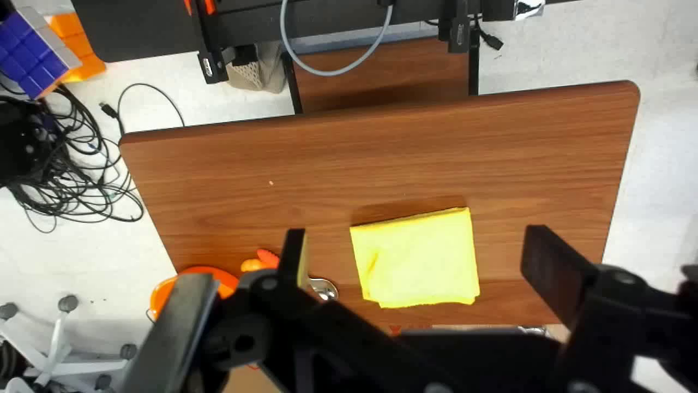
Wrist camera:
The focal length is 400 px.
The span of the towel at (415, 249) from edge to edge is 6 inches.
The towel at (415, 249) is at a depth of 20 inches.
